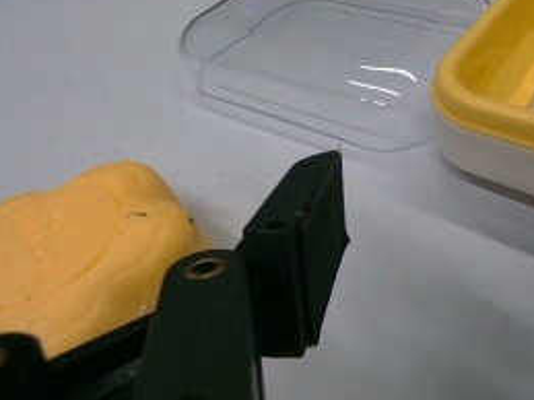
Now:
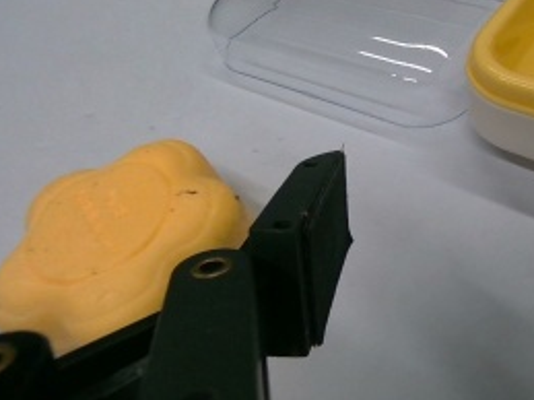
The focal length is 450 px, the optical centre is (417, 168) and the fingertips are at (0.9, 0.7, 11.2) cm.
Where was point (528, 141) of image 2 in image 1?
[496, 165]
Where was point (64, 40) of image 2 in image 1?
[36, 63]
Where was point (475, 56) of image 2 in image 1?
[439, 80]
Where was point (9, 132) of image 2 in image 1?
out of view
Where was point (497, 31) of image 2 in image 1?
[463, 56]
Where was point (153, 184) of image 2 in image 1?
[103, 206]
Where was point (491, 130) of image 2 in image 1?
[458, 154]
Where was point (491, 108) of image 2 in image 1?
[457, 131]
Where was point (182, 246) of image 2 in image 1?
[127, 270]
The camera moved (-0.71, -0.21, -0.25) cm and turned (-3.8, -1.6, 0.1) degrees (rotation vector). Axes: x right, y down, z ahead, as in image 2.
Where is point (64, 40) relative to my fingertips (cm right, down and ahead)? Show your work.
Match in image 1: (36, 63)
Lens distortion: small, but there's too little parallax to triangulate reliably
Depth by eye ~ 24.4 cm
Right of the camera ~ -19.4 cm
Down from the camera ~ -7.1 cm
From the fingertips = (right, down, depth) - fingertips = (-19.4, -7.1, 24.4) - (0.9, 0.7, 11.2) = (-20.3, -7.8, 13.2) cm
Is that point where the fingertips would close? no
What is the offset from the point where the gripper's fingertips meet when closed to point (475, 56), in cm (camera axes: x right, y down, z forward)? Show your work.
Match in image 1: (439, 80)
Lens distortion: small
Without the rotation = (439, 80) rotated by (3.8, 1.6, -0.1) degrees = (452, 48)
Disparity in x = 452 - 475 = -23 px
Pixels from centre = 452 - 417 = 35 px
Depth = (focal length * move right - pixels from centre * move ahead) / disparity = (450 * (-0.71) - 35 * (-0.25)) / (-23) = (-319.5 - (-8.75)) / (-23) = -310.75 / (-23) = 13.5 cm
Right of the camera = (x - centre x) * depth / focal length = (475 - 417) * 13.5 / 450 = 1.7 cm
Down from the camera = (y - centre y) * depth / focal length = (56 - 168) * 13.5 / 450 = -3.4 cm
From the fingertips = (right, down, depth) - fingertips = (1.7, -3.4, 13.5) - (0.9, 0.7, 11.2) = (0.8, -4.1, 2.3) cm
Is that point where the fingertips would close? no
